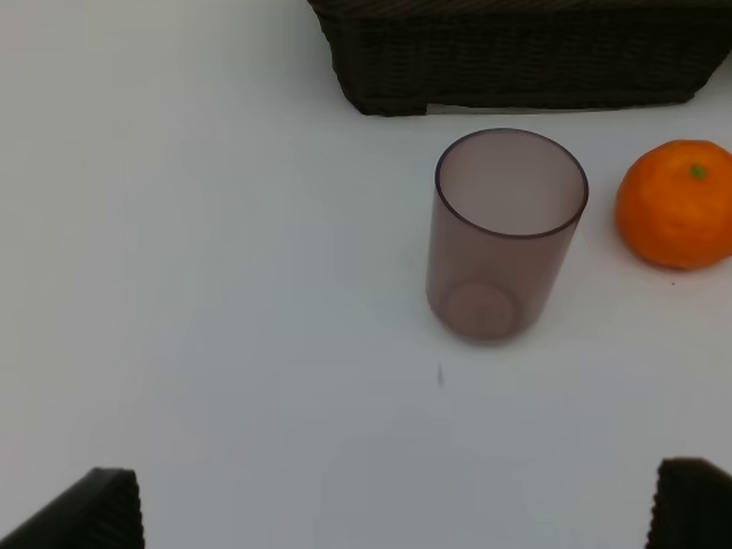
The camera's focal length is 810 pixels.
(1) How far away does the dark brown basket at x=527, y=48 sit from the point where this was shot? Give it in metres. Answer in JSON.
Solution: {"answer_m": 0.48}
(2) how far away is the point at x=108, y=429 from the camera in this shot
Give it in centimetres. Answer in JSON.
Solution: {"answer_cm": 40}
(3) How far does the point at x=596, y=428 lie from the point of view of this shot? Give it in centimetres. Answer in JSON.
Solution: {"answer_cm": 40}
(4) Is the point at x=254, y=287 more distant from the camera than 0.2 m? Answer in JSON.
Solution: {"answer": true}
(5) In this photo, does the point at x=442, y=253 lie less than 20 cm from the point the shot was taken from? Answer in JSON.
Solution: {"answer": false}
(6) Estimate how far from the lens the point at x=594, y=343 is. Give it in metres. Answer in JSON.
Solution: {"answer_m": 0.43}
